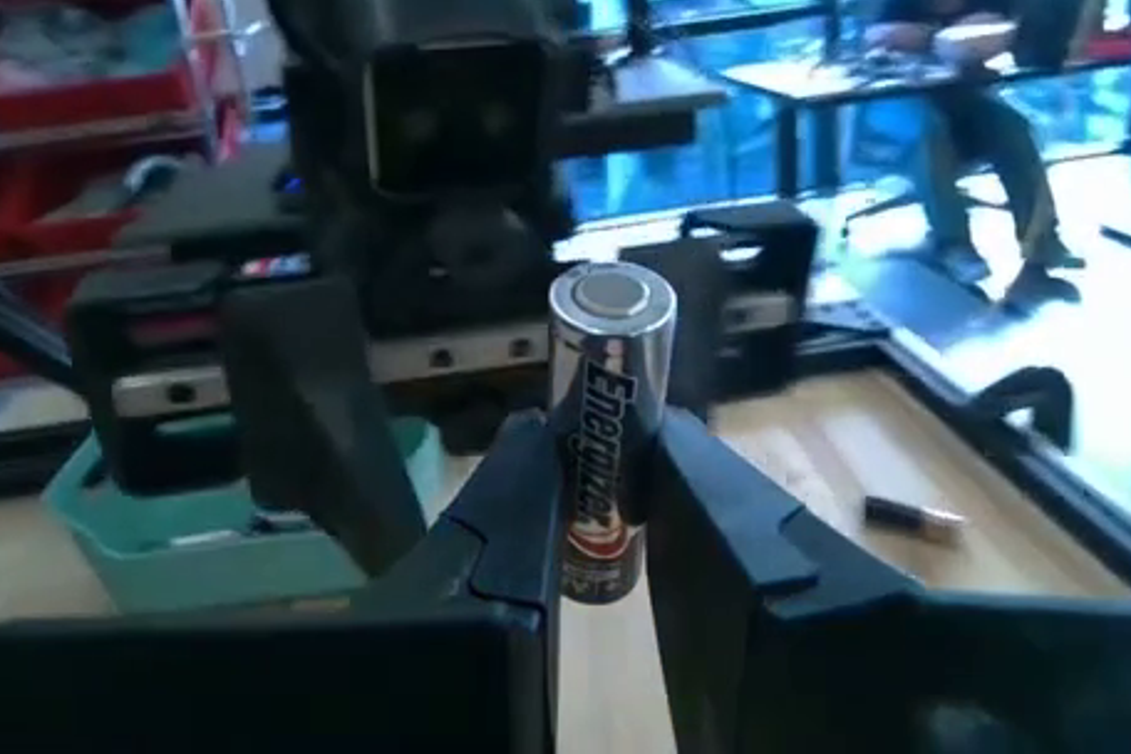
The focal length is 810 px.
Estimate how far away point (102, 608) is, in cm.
44.5
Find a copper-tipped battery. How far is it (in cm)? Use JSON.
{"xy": [923, 522], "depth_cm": 41.5}
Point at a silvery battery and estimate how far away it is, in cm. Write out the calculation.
Position in the image: (611, 298)
Edge pixels: (554, 434), (658, 434)
Size in pixels = 658 - 554 = 104 px
True size ≈ 1.2 cm
Distance = focal length · true size / size in pixels = 810 · 1.2 / 104 = 9.3 cm
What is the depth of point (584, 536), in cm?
10.1
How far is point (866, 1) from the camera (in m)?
3.226
